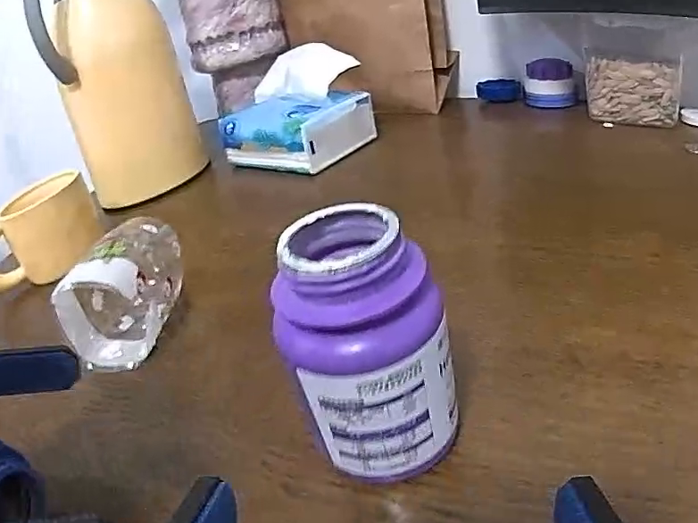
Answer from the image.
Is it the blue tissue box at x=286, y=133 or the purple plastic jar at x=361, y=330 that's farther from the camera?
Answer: The blue tissue box.
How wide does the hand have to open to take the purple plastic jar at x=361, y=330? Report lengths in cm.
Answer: 5.5 cm.
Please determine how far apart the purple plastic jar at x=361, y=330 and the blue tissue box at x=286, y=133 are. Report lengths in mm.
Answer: 361 mm.
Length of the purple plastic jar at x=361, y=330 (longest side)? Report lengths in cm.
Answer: 10.7 cm.
